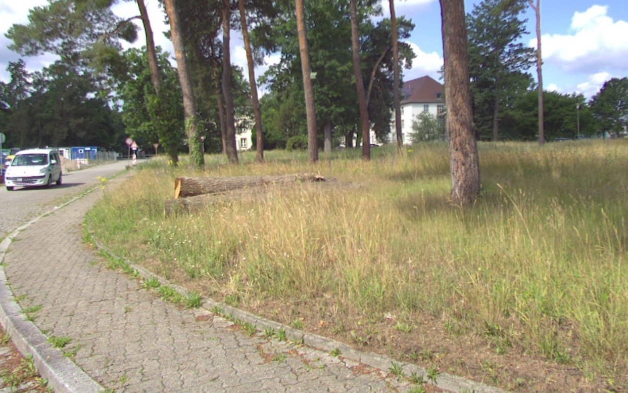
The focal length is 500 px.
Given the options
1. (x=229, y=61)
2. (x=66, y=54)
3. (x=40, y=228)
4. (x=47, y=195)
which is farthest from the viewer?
(x=229, y=61)

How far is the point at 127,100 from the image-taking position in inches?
2927

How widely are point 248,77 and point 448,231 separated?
26.3m

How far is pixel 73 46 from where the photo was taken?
27.7m

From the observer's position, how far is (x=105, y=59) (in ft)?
77.7

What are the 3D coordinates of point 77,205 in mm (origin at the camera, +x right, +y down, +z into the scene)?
(-7313, 262, 15483)

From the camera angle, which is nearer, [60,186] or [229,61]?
[60,186]

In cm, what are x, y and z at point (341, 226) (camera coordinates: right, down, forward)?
(36, 37, 662)

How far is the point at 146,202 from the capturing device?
10795 millimetres

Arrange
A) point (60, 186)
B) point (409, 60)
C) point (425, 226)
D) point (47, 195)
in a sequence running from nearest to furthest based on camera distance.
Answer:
point (425, 226)
point (47, 195)
point (60, 186)
point (409, 60)

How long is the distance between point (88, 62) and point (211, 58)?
9.94 metres

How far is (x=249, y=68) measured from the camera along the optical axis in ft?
99.9

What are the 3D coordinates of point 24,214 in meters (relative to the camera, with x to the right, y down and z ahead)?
(-8.02, 0.47, 13.86)

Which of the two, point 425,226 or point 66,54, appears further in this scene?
point 66,54

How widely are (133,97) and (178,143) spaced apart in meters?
47.8

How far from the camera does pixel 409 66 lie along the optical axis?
229 ft

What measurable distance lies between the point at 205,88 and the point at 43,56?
1098 centimetres

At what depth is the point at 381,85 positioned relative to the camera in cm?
7165

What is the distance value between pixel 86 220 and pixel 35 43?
18.7 m

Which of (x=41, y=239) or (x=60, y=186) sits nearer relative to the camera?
(x=41, y=239)

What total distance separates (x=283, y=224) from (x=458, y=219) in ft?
7.21

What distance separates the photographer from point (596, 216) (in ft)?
20.4

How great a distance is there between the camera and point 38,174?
2245 centimetres
